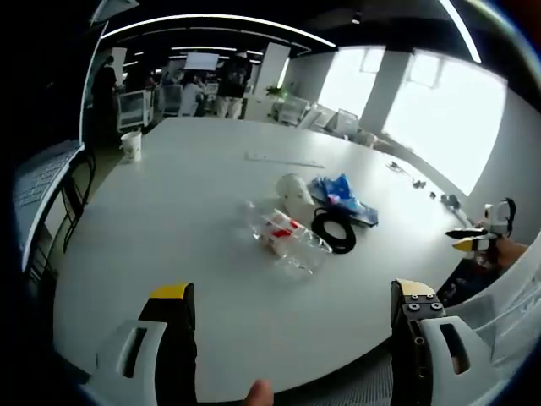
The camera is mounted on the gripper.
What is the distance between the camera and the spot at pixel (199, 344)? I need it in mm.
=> ~147 mm.
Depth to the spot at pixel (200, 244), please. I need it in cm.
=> ~27 cm.
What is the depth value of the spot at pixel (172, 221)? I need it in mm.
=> ~281 mm.
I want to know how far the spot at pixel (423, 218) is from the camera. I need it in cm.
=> ~60 cm.
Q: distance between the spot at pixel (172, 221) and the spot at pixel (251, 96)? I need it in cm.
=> ~323 cm.
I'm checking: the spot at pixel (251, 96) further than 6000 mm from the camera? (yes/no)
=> No.
